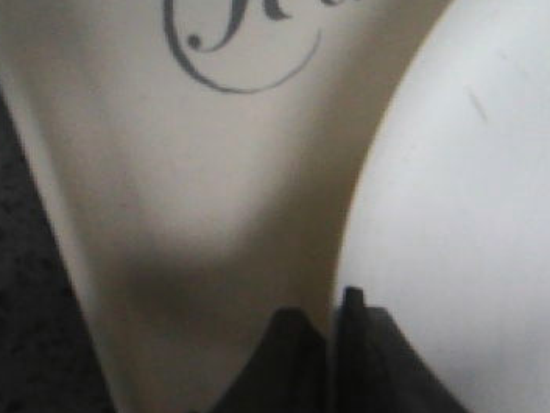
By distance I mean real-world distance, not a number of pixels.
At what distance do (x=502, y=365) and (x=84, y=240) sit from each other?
0.08m

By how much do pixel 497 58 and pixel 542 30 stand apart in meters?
0.01

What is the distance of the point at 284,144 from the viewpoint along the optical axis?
0.14 m

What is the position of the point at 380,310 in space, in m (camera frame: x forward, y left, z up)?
(0.121, -0.017, -0.017)

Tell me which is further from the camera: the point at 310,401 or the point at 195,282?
the point at 195,282

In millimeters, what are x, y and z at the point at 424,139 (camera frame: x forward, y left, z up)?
(148, -29, 13)

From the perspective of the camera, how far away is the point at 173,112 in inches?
5.28

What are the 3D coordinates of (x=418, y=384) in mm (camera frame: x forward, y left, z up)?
(94, -18, -22)

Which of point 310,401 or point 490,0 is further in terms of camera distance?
point 490,0

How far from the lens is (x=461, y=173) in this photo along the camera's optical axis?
150 mm

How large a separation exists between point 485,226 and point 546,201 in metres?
0.02

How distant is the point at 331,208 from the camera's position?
5.63 inches

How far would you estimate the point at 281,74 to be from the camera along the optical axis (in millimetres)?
140

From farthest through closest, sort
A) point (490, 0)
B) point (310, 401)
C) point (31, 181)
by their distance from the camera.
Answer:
point (490, 0) > point (31, 181) > point (310, 401)

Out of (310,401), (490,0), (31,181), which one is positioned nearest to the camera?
(310,401)

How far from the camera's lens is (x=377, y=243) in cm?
14.4

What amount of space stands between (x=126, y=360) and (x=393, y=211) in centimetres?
5.5

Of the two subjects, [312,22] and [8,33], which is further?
[312,22]

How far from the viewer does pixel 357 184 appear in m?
0.14

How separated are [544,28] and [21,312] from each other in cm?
11.5

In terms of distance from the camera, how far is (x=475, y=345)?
0.15 meters

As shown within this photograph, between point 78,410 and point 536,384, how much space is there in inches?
3.49

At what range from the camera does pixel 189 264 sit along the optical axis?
13.3cm
